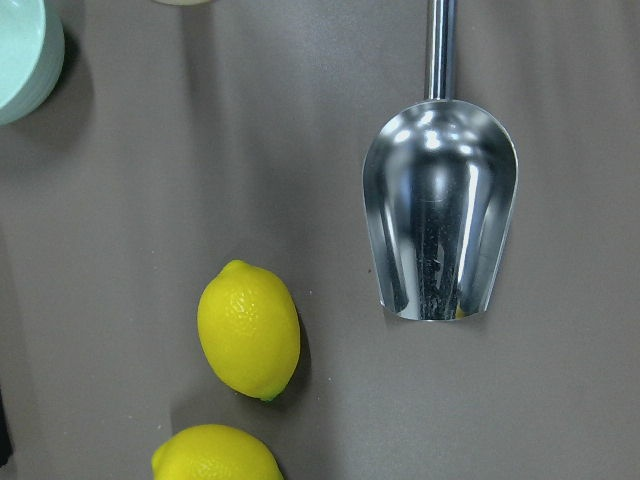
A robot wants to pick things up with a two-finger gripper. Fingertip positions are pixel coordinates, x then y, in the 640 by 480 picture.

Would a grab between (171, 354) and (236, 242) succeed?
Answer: No

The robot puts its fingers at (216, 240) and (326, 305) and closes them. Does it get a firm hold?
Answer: No

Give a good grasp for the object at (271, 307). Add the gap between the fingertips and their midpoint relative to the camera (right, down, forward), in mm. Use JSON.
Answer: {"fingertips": [[196, 298], [307, 366]], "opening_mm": 88, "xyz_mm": [-47, 63, 311]}

